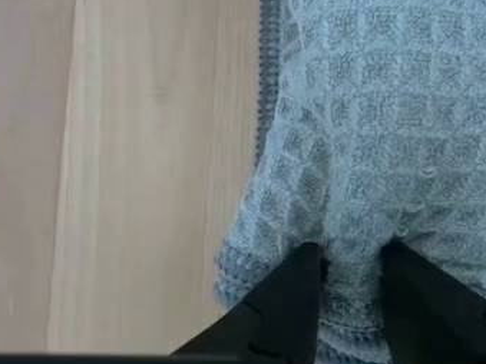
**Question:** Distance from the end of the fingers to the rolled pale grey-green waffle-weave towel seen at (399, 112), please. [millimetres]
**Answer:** 39 millimetres

